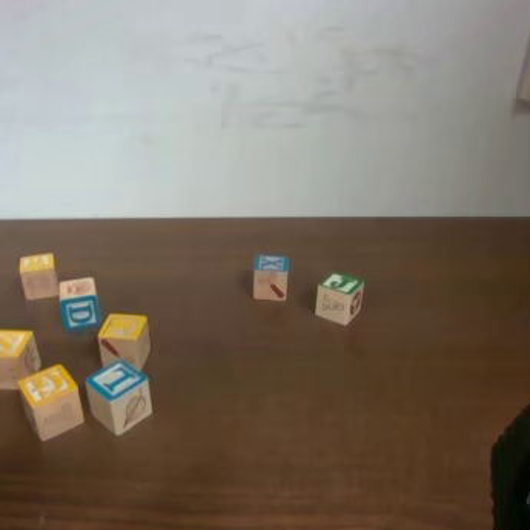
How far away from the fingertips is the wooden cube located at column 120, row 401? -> approx. 23.1 centimetres
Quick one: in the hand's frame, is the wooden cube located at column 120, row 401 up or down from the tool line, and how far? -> 13.2 centimetres down
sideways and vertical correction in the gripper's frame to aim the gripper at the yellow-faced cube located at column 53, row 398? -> 10.4 centimetres left, 12.9 centimetres down
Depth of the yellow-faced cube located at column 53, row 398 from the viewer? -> approx. 31.1 centimetres
